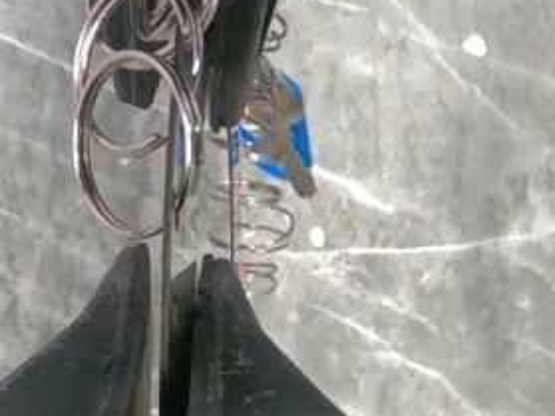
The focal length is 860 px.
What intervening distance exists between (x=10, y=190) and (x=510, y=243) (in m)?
0.221

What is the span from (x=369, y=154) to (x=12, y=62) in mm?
181

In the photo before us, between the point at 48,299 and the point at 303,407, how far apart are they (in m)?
0.306

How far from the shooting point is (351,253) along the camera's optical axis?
355mm

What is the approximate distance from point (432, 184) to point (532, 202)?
3.9cm

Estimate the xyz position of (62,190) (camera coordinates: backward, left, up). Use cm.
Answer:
(-38.6, 9.8, 0.8)

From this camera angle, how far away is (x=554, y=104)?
0.358 m

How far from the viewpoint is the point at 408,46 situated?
377 mm

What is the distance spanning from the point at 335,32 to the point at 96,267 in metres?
0.148

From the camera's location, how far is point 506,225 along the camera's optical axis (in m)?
0.347

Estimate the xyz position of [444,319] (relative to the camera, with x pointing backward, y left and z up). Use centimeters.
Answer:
(-34.1, -6.4, -4.3)

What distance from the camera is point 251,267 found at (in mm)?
346

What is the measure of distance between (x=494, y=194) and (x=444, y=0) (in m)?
0.091

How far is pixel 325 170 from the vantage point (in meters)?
0.367

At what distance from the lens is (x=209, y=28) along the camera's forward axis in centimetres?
13.3

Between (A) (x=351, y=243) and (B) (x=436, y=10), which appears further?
(B) (x=436, y=10)

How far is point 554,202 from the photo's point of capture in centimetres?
34.7

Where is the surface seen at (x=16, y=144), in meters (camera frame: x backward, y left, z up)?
(-0.397, 0.123, 0.030)

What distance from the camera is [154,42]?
0.131m
